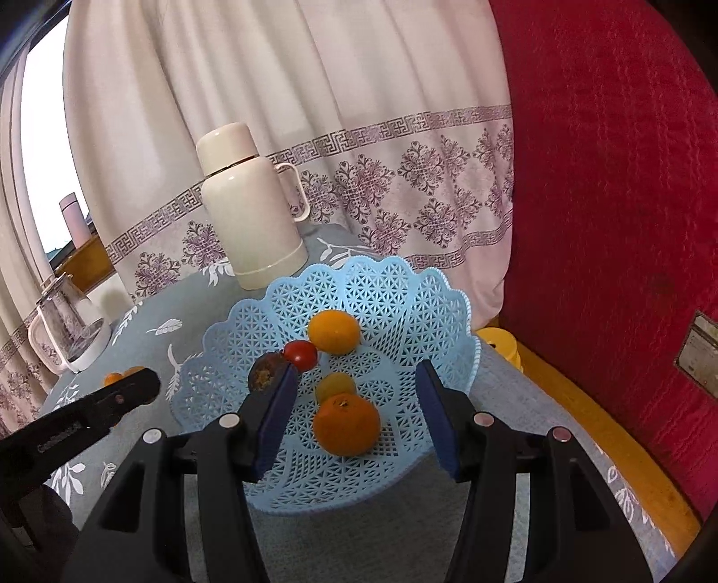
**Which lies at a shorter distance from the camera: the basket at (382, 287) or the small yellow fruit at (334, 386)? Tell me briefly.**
The small yellow fruit, it seems.

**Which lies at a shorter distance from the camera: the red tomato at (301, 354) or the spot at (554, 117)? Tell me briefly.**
The red tomato at (301, 354), it seems.

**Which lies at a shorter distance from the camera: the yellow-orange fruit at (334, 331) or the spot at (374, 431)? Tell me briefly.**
The spot at (374, 431), it seems.

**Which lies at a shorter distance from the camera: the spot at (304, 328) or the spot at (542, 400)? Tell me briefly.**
The spot at (542, 400), it seems.

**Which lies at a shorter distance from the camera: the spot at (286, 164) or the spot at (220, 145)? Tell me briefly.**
The spot at (220, 145), it seems.

